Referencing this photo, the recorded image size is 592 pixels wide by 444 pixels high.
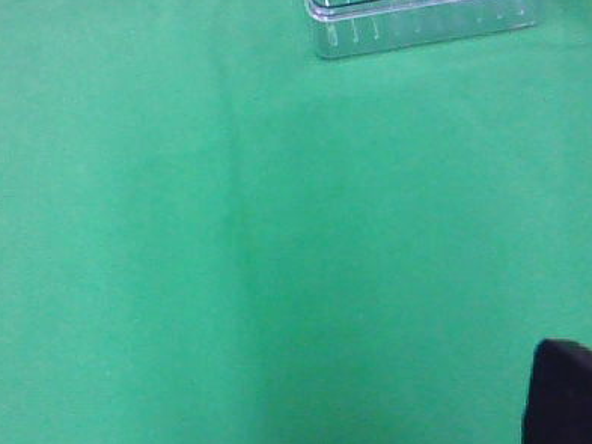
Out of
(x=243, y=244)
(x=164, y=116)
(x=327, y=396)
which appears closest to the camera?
(x=327, y=396)

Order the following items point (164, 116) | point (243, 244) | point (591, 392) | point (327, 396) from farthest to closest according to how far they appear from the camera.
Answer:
point (164, 116)
point (243, 244)
point (327, 396)
point (591, 392)

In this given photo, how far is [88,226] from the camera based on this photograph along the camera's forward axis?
360mm

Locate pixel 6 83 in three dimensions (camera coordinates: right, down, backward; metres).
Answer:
(-0.155, -0.074, -0.386)

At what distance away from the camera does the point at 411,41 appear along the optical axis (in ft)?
1.29

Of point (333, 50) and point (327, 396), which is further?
point (333, 50)

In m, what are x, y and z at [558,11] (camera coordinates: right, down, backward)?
(0.137, -0.111, -0.404)

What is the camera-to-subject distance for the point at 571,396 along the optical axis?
4.41 inches

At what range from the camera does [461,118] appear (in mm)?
382

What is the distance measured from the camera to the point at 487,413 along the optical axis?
13.13 inches

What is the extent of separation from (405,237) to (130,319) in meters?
0.14

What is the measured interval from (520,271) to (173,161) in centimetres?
17.4

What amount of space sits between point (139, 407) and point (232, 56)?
0.19m

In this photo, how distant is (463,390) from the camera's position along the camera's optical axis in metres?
0.34

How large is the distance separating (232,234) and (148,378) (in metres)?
0.08

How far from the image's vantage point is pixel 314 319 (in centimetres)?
34.6

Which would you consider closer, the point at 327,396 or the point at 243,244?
the point at 327,396

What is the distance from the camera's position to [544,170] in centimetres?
37.3

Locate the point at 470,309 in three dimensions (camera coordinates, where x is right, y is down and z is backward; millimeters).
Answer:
(79, 40, -349)

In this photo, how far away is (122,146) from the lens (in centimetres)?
37.5

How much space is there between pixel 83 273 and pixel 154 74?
0.372 feet

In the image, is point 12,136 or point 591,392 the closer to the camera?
point 591,392

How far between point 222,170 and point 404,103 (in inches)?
3.92
